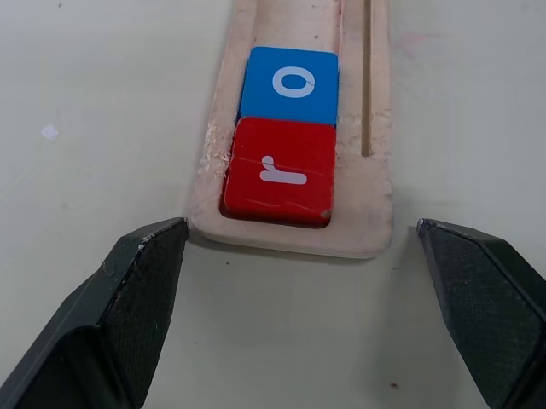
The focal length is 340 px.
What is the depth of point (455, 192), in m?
0.107
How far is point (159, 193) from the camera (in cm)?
10.8
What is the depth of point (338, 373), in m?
0.090
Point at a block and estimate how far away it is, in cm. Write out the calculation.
Location: (291, 84)
Opposite edges: (245, 81), (337, 89)
Size in the image = √((337 - 245)² + (89 - 81)²) = 92 px
Physical size ≈ 3.0 cm
Depth = focal length × physical size / size in the image = 340 × 3.0 / 92 = 11.1 cm
